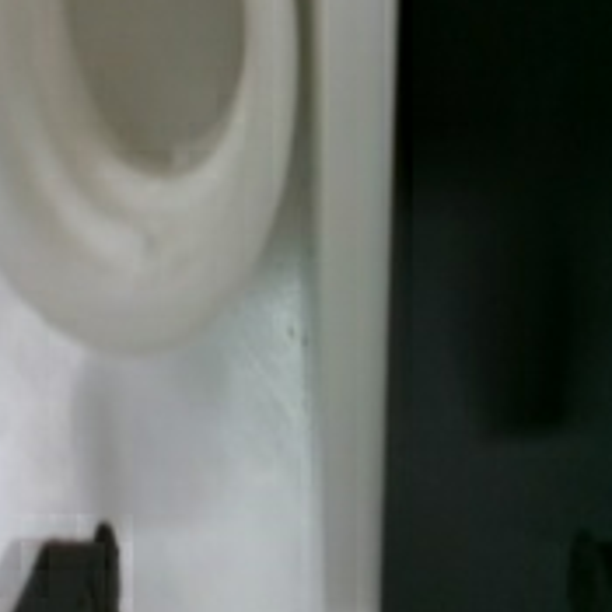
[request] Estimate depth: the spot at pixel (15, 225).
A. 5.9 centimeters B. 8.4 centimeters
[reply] B.
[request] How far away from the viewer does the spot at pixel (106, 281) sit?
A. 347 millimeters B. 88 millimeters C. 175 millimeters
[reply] B.
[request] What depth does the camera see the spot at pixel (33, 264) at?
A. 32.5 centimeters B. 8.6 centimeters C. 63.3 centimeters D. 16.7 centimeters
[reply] B.
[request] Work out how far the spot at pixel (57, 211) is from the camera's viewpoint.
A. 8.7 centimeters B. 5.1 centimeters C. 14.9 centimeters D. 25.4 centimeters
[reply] A.
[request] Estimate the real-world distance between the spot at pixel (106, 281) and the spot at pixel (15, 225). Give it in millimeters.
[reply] 14 millimeters.
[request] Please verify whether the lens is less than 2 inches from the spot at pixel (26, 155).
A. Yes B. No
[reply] B.
